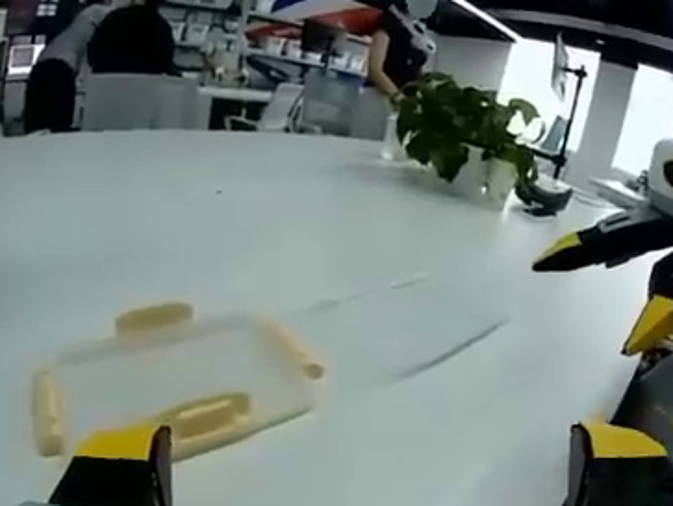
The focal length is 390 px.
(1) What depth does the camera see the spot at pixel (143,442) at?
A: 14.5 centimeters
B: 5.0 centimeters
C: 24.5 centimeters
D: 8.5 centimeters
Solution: D: 8.5 centimeters
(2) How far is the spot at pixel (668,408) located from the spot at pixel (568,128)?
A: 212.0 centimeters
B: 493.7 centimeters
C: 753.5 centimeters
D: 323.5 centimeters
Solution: A: 212.0 centimeters
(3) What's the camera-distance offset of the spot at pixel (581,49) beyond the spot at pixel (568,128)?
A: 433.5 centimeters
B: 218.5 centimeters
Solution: B: 218.5 centimeters
